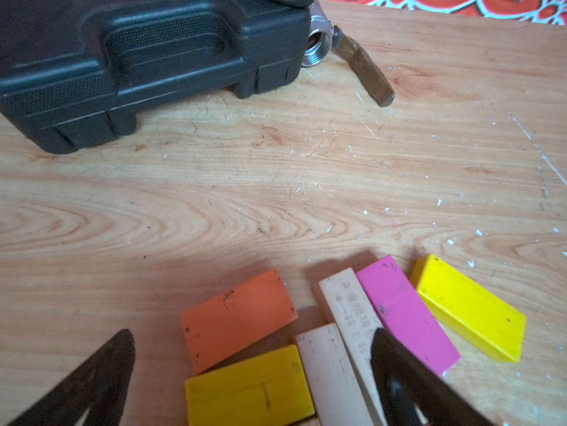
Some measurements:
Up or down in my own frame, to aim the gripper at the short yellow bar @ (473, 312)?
In the gripper's frame, pointing straight at the short yellow bar @ (473, 312) requires the gripper to move down.
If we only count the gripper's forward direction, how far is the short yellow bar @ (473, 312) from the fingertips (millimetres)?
In the pointing direction, the distance still to close between the jaws and the short yellow bar @ (473, 312) is 37mm.
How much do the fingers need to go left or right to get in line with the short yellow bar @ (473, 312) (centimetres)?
The arm's lateral step to align the jaws with the short yellow bar @ (473, 312) is 13.2cm to the right.
